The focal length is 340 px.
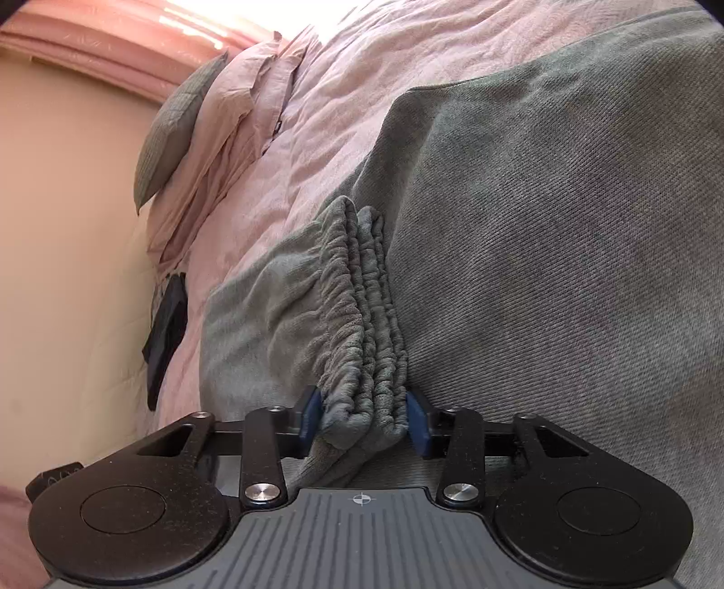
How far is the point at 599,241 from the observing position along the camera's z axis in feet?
0.305

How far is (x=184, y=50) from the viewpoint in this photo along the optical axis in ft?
3.758

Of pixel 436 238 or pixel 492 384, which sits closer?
pixel 492 384

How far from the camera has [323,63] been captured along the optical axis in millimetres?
524

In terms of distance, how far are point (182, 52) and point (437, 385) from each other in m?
1.966

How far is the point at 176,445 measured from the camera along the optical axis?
0.248 feet

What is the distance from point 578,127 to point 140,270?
138.6 centimetres

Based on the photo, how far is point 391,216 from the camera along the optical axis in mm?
176

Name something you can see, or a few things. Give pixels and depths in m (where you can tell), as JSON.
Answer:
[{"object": "grey pants", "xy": [566, 227], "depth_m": 0.104}, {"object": "beige wall", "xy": [68, 227]}, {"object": "pink bed", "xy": [353, 90], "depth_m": 0.362}]

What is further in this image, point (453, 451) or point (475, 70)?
point (475, 70)

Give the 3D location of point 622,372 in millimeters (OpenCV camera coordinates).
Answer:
(82, 18, 81)

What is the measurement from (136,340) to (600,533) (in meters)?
1.270

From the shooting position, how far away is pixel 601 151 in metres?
0.090

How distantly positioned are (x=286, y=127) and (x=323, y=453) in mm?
615

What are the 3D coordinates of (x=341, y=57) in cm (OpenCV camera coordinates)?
(-3.4, -41.9, 43.6)

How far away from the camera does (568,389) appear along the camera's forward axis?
0.096 m

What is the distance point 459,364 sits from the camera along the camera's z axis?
0.134m

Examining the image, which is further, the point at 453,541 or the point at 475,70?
the point at 475,70
